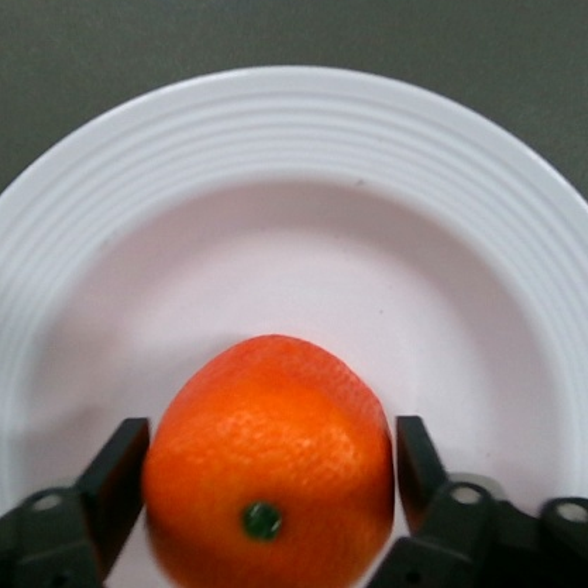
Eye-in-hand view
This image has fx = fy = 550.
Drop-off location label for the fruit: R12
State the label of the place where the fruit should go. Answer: The fruit should go to the location labelled R12.
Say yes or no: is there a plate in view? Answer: Yes, there is.
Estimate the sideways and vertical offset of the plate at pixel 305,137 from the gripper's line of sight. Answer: Right 0.009 m / up 0.096 m.
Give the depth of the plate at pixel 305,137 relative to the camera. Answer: ~0.157 m.
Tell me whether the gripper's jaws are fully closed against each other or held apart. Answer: Open, held apart around the fruit.
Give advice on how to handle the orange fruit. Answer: Grip it gently from both sides so that it doesn't bruise or get squashed.
